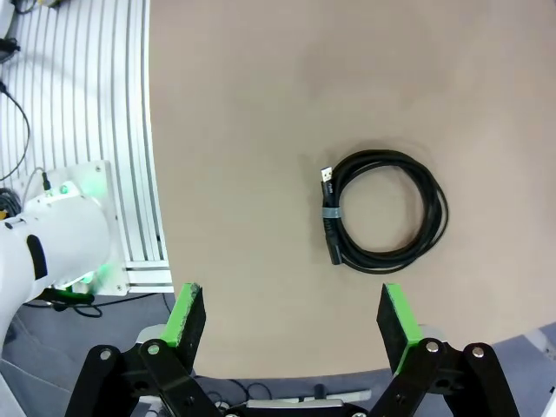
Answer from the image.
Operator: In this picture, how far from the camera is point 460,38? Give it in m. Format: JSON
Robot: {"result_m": 0.281}
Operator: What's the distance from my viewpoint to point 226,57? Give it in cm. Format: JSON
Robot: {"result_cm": 30.0}
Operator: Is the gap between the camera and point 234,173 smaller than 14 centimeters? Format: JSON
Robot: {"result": false}
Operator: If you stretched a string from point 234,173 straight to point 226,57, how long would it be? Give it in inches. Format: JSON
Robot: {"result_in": 5.0}
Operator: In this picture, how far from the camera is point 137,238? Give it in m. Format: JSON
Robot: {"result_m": 0.501}
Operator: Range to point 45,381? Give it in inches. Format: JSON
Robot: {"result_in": 66.4}
